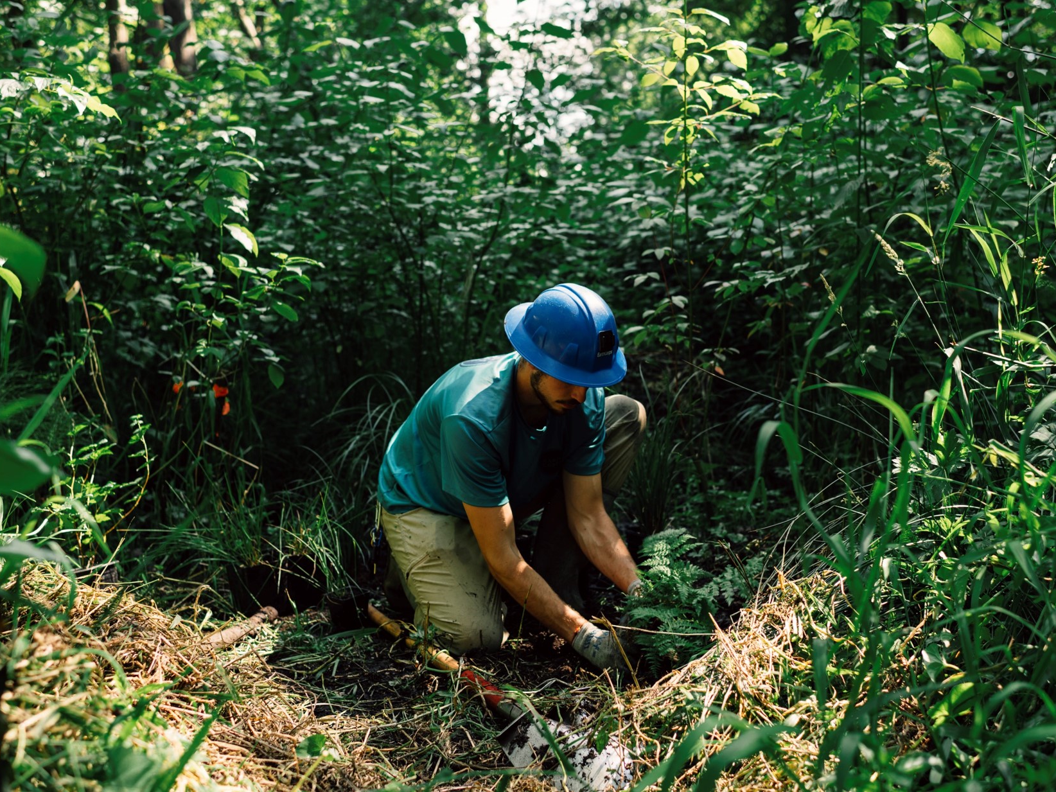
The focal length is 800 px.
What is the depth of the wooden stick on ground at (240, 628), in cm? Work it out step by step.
Opposite edges: (203, 649), (277, 611)
True span ≈ 28.1 cm
Span in the image = √((277 − 203)² + (649 − 611)²) = 83 px
Depth = focal length × true span / span in the image = 800 × 28.1 / 83 = 270.8 cm
